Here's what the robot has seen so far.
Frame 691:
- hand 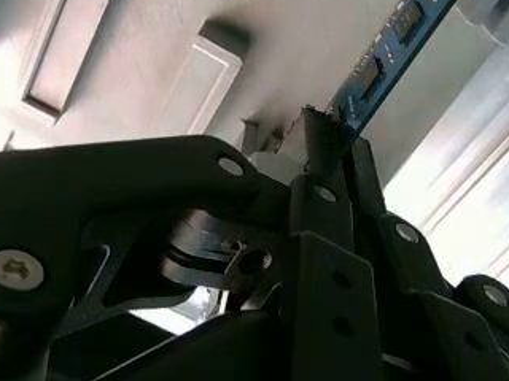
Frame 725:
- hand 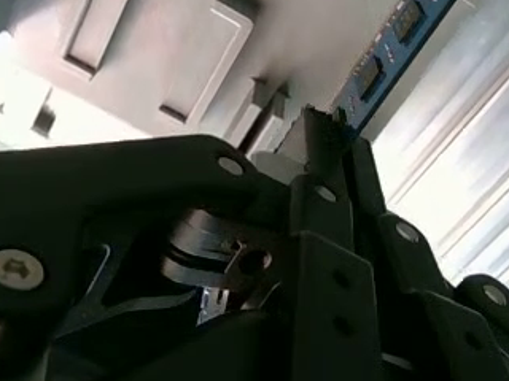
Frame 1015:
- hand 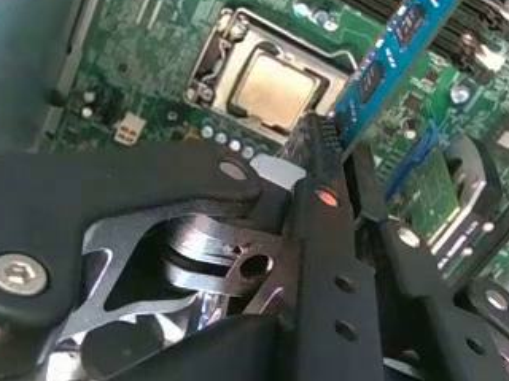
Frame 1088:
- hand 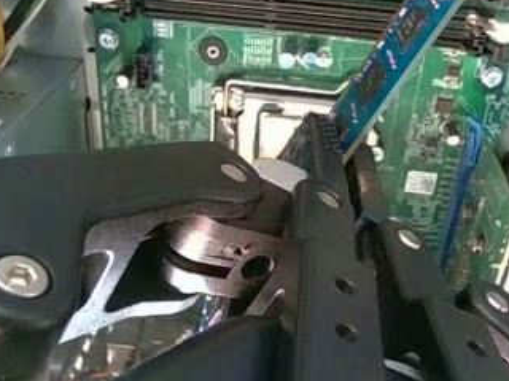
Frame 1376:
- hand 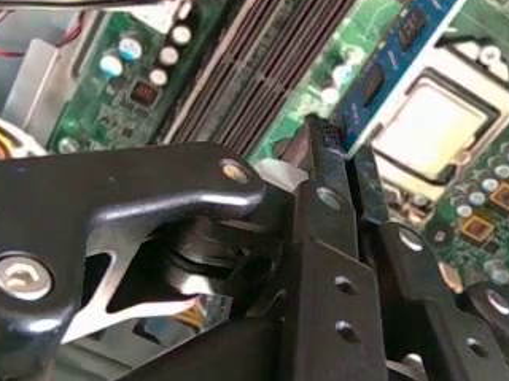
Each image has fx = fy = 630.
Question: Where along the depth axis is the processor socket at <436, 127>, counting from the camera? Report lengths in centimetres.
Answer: approx. 23.0 centimeters

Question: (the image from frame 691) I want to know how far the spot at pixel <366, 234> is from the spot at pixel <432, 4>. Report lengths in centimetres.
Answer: approx. 5.7 centimeters

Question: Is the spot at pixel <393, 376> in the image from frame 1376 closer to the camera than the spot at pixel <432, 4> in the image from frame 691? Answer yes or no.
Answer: yes

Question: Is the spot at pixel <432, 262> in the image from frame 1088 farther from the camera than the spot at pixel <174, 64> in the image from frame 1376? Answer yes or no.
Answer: no

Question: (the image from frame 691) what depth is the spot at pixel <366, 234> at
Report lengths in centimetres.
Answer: approx. 12.8 centimeters

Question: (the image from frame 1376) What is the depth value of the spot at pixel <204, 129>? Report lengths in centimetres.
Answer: approx. 23.5 centimeters

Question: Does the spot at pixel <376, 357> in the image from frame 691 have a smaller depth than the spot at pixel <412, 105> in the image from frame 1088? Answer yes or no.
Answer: yes

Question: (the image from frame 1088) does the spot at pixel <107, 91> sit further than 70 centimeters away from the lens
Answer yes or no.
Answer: no

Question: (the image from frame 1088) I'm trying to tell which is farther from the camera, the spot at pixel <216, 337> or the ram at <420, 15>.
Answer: the ram at <420, 15>

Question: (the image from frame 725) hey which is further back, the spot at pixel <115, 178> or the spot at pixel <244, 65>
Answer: the spot at pixel <244, 65>

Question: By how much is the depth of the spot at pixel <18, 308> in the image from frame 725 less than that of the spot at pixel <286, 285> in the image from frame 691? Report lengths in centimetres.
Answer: 2.1 centimeters

